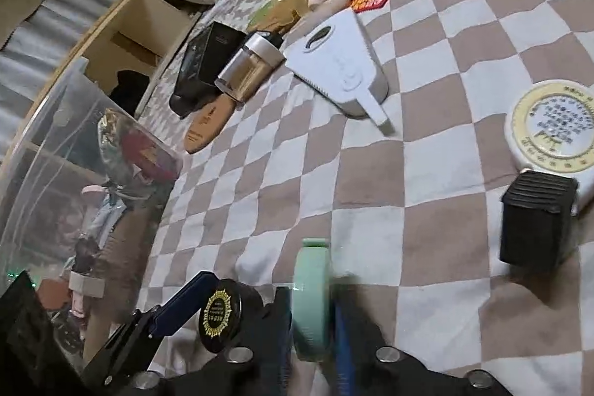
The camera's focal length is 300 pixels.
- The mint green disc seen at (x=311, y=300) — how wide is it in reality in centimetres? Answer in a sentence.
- It measures about 1.4 centimeters.
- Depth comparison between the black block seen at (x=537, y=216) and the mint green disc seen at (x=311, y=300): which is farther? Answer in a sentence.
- The mint green disc lies farther out.
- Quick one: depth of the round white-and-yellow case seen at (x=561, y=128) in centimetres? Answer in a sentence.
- It's 8.5 centimeters away.
